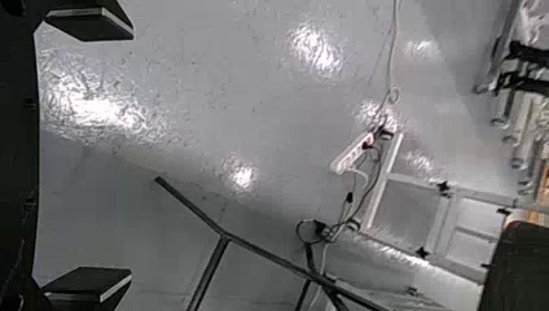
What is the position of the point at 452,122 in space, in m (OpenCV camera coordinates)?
(1.213, -0.219, 1.900)

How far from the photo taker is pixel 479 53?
204.4 centimetres

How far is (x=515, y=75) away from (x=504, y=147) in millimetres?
887

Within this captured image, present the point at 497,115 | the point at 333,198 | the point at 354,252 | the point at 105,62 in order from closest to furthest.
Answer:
the point at 105,62 < the point at 333,198 < the point at 354,252 < the point at 497,115

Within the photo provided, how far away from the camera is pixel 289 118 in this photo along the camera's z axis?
964 mm

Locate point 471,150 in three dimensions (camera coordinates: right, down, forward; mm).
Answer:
(1590, -28, 2241)

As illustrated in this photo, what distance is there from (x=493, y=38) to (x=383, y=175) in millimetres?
1867

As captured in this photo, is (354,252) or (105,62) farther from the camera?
(354,252)

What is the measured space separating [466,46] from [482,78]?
1.320 feet

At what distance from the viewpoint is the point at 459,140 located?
2028mm

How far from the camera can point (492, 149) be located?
2.61 metres

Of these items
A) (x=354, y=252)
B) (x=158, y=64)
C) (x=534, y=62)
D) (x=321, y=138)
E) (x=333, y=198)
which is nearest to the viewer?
(x=158, y=64)

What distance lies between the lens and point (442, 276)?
7.254 feet

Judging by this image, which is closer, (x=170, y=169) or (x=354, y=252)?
(x=170, y=169)

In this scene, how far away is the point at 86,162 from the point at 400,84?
1.36m

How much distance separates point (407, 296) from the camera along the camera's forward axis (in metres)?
1.79

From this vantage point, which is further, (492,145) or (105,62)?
(492,145)

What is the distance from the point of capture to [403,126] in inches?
57.95

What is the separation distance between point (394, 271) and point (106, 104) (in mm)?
1691

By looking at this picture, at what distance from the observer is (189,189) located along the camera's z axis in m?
0.77

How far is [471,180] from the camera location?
2343mm

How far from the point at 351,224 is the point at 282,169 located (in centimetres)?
48.7

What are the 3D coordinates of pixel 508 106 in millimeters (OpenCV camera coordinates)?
(2105, -430, 2503)
